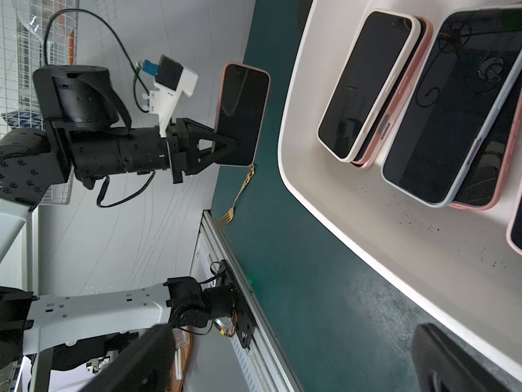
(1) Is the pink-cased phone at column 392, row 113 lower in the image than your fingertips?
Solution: No.
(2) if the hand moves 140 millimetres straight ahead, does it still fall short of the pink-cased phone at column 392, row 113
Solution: Yes.
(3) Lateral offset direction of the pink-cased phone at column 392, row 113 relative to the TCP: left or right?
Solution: Right.
